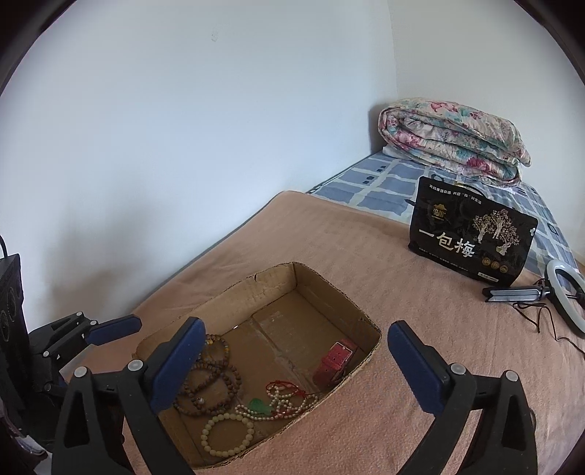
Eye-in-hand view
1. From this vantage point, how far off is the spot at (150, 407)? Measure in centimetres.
4.8cm
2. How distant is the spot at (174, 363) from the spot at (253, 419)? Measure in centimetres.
18.7cm
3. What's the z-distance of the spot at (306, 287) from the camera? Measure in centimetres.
32.1cm
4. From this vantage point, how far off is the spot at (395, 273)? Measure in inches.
14.1in
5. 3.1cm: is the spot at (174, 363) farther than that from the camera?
yes
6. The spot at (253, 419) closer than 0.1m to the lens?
no
